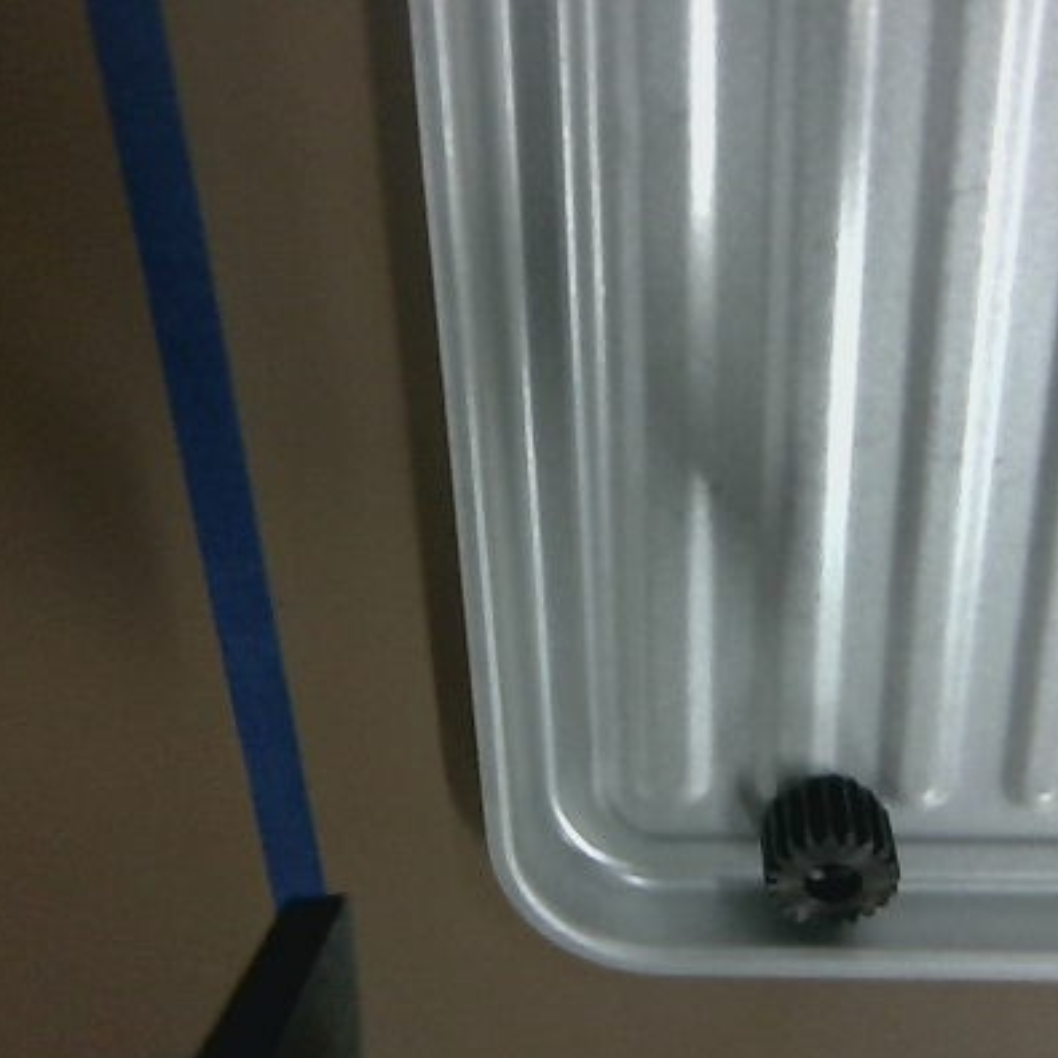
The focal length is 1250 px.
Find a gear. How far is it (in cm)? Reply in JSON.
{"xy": [831, 869], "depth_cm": 20.3}
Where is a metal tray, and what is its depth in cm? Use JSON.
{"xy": [957, 220], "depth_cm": 16.8}
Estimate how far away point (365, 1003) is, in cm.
23.6
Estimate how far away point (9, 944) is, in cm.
23.4
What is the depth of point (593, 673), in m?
0.201
